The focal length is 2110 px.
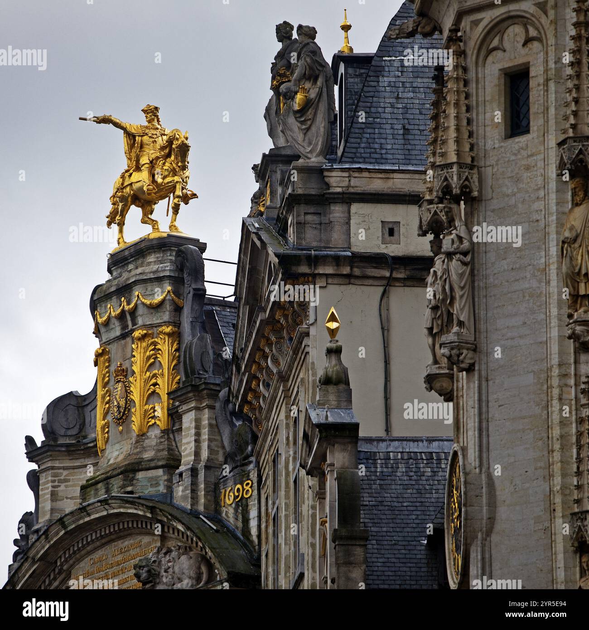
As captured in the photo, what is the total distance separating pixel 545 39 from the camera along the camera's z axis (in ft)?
88.2

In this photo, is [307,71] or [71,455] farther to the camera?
[71,455]

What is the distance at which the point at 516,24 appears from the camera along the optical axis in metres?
27.3

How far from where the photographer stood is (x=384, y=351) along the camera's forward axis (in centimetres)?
4209

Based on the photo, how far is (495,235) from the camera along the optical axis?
1055 inches

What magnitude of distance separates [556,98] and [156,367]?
38.9m

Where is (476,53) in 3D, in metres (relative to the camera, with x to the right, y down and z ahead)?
(2.38, -3.42, 27.61)

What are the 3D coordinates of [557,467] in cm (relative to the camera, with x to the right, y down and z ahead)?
(313, 182, 2516)

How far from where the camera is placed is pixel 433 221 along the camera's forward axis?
89.4 feet

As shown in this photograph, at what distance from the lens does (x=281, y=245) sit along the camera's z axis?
44.3 m

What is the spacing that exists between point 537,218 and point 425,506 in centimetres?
976

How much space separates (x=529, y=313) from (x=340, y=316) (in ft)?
52.7

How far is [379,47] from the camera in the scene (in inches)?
1766

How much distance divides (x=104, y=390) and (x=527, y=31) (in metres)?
39.9

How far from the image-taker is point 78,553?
64562mm

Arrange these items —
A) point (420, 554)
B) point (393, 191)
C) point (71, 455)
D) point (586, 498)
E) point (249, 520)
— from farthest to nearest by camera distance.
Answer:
point (71, 455)
point (249, 520)
point (393, 191)
point (420, 554)
point (586, 498)

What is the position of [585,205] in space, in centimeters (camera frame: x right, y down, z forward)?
(350, -131, 2544)

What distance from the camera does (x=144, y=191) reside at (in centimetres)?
6481

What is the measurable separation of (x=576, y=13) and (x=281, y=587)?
2263 centimetres

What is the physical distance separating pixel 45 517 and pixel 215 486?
977 cm

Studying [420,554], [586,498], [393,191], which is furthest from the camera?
[393,191]

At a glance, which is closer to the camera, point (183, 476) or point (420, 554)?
point (420, 554)
